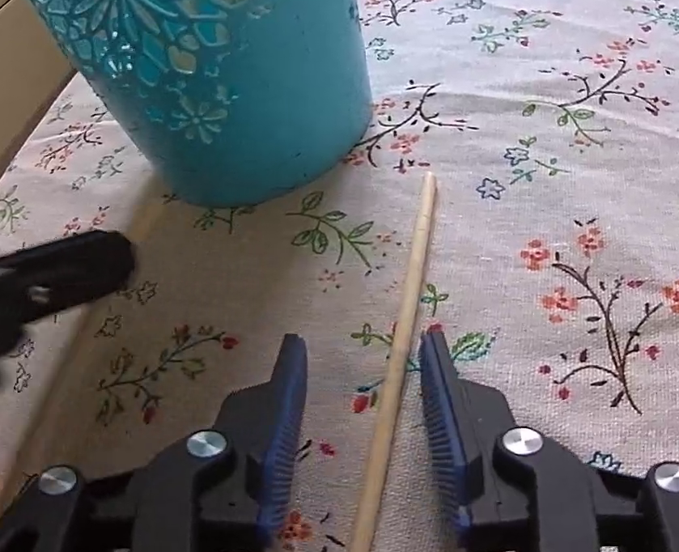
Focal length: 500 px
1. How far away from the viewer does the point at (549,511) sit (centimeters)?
I'd estimate 6.4cm.
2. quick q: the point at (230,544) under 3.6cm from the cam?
no
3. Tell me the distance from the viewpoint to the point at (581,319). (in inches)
Around 4.9in.
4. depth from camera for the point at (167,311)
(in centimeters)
16.7cm from the camera.
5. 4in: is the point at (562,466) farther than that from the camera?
no
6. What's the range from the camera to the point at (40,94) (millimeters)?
That's 1235mm.
